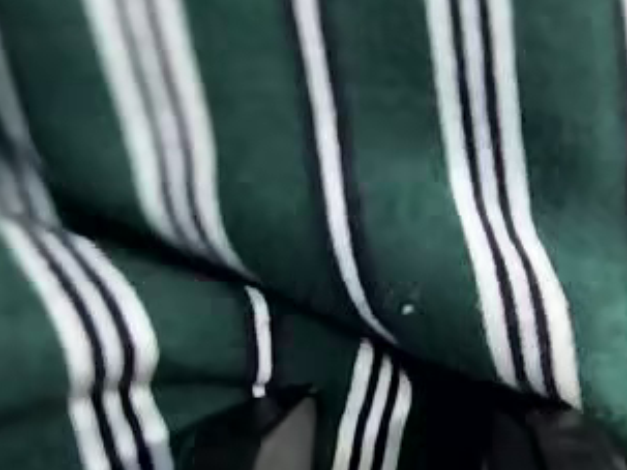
How long would a straight line from pixel column 476, row 172 to pixel column 139, row 54 be? Use cm. Roughly is fine. Answer: 5
Calculate the distance from pixel column 361, row 458 to pixel column 460, row 131. Use cm. Roughly is fine. Answer: 5
What depth would a depth sensor at the camera report for pixel column 239, row 460? Use cm. Roughly is fine. Answer: 7
Given 4 cm, is pixel column 361, row 458 nearer the camera than that? Answer: no
